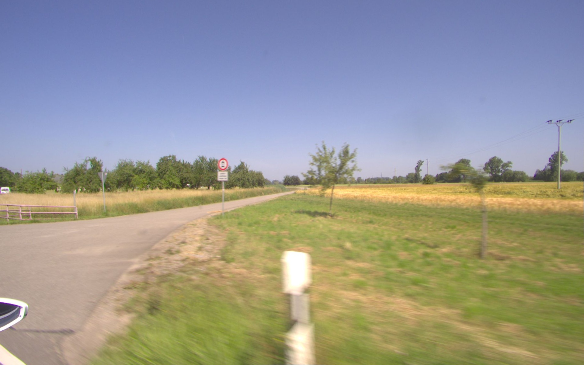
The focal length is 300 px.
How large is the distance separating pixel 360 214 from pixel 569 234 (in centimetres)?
1149

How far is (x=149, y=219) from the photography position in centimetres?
1570

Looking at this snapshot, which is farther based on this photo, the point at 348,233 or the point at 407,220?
the point at 407,220

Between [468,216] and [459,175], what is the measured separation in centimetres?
1018

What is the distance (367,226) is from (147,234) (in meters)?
10.5

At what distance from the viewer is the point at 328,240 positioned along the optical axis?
1034cm

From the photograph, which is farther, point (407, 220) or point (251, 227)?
point (407, 220)

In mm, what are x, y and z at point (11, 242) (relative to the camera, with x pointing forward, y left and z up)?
(9193, 8641, -1602)

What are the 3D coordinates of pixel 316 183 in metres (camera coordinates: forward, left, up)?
(17.95, -1.43, 0.28)

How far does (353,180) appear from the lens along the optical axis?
60.1 ft

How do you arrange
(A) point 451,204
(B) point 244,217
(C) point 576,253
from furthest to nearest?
(A) point 451,204 → (B) point 244,217 → (C) point 576,253

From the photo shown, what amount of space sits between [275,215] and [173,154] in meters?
65.9

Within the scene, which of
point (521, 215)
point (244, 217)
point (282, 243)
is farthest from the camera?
point (521, 215)

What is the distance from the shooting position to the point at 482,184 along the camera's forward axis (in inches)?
347

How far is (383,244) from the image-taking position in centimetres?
1010

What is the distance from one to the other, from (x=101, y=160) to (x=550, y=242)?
229 feet

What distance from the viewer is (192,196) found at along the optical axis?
1768 inches

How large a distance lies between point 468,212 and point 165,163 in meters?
69.2

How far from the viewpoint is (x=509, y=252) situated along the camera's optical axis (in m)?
9.95

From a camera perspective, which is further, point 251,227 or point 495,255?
point 251,227

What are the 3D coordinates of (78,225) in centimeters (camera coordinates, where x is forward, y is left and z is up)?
(1309, 937, -159)

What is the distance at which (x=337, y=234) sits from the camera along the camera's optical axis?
11272 millimetres

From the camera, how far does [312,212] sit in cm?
2101
